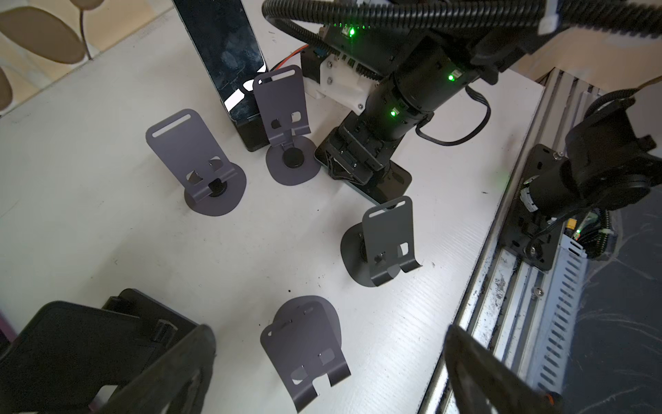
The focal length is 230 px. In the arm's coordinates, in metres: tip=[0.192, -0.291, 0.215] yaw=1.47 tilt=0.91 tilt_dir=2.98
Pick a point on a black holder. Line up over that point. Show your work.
Black holder: at (252, 134)
Going straight down, the gripper lands at: (320, 329)
Gap right in the image ≈ -0.101 m
Gap up in the image ≈ 0.240 m
Image right, in the arm's axes = (cos(yaw), sin(yaw)) = (cos(1.47), sin(1.47)) = (0.101, 0.995)
Image up, in the arm's axes = (-sin(yaw), cos(yaw)) = (-0.995, 0.101)
Move = gap right * image right + gap up * image up = -0.101 * (0.101, 0.995) + 0.240 * (-0.995, 0.101) = (-0.249, -0.076) m
Goal = tip + move = (0.192, -0.291) + (-0.249, -0.076) = (-0.057, -0.367) m
Length of the move = sqrt((-0.249)^2 + (-0.076)^2) = 0.260 m
Lined up to begin with (within 0.02 m)? 0.260 >= 0.02, so no
